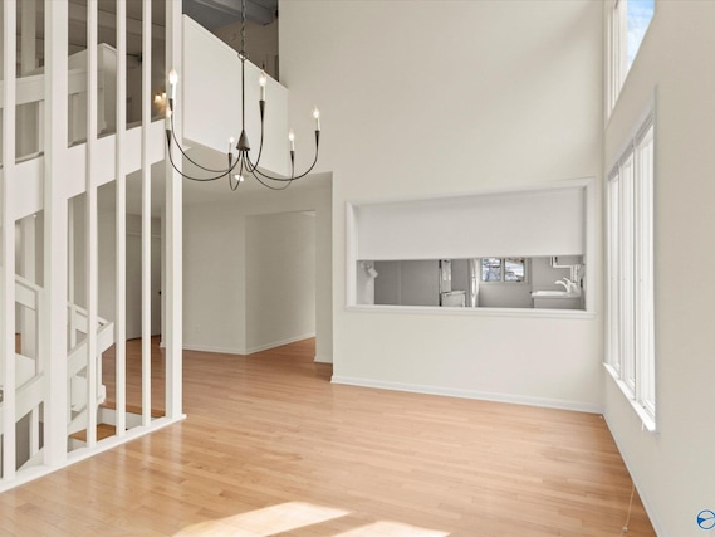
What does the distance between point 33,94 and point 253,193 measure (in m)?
3.44

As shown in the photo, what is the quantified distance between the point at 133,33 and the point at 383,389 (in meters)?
6.74

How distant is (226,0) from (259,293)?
4.18 meters

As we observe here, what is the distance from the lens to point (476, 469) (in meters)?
2.78

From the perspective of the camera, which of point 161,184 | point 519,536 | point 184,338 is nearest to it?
point 519,536

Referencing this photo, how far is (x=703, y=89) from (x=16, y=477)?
3.93m

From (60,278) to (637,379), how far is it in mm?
3651

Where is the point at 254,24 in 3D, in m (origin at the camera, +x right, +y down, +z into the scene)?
(-1.63, -3.87, 7.02)

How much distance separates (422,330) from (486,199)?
4.99 ft

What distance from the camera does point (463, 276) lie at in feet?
16.9

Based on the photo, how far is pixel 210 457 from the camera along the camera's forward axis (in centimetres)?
303

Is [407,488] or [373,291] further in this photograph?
[373,291]

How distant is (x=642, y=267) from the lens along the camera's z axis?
2487mm

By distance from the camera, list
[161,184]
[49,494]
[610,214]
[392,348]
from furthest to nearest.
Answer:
[161,184] → [392,348] → [610,214] → [49,494]

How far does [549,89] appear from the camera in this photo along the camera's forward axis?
4.12 m

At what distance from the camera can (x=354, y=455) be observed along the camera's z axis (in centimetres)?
304

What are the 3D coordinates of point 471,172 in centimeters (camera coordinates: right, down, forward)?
(117, -97, 442)

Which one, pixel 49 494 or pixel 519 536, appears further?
pixel 49 494

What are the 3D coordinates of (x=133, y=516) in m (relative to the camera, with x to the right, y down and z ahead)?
(-1.15, 1.28, 2.29)

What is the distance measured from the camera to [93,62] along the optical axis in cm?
312

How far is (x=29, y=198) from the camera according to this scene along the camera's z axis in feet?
9.25

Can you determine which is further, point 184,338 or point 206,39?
point 184,338

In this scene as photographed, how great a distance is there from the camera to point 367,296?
541 centimetres
